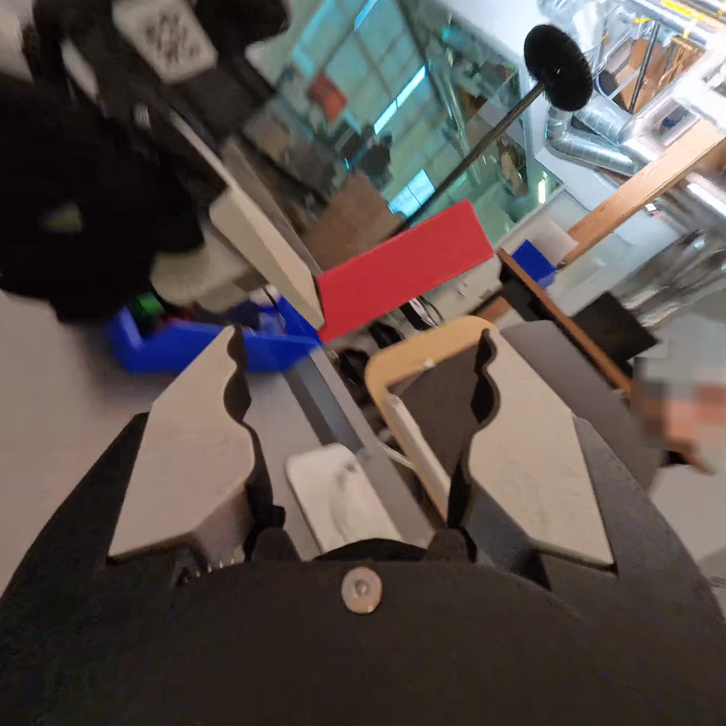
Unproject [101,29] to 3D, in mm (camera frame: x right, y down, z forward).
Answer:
(-105, -133, 132)

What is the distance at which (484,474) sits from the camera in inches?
2.85

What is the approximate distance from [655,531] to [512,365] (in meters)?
0.054

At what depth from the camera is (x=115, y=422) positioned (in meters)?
0.334

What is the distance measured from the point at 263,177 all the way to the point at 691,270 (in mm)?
4803

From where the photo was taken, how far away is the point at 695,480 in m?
3.468

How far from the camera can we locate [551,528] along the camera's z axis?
0.063 metres

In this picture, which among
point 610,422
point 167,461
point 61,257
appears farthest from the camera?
point 610,422

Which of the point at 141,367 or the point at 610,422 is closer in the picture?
the point at 141,367

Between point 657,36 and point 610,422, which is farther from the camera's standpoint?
point 657,36

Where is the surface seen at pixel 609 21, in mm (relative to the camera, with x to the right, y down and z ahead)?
(1923, -2675, 2615)

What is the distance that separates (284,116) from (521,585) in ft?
18.821

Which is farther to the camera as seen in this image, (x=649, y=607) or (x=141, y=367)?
(x=141, y=367)

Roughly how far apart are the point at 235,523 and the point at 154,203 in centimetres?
13.2

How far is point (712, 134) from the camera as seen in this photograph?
205.5 centimetres

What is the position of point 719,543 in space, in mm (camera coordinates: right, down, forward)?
(3532, 1793, 3401)

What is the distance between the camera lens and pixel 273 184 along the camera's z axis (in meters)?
4.444

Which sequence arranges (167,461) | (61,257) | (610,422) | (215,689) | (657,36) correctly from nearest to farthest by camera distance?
(215,689), (167,461), (61,257), (610,422), (657,36)

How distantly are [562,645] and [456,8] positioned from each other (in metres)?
4.322

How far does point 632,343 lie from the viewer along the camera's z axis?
4.963 feet

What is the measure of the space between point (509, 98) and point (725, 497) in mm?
4594

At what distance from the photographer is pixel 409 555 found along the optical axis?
0.442 metres

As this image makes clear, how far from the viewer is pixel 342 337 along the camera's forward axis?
2.844 meters
